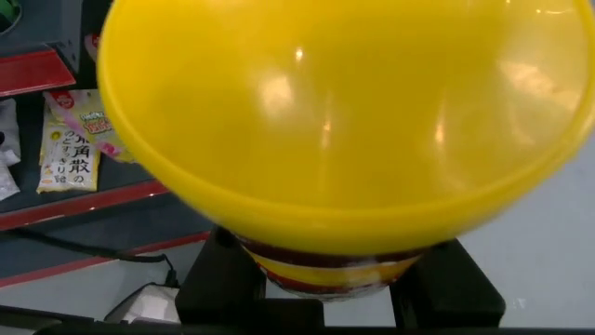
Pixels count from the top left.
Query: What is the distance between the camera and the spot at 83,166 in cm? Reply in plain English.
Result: The camera is 72.9 cm from the spot at 83,166.
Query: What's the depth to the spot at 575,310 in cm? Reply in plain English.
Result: Estimated at 108.3 cm.
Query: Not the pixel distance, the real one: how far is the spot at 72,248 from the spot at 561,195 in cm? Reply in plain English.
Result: ~184.7 cm
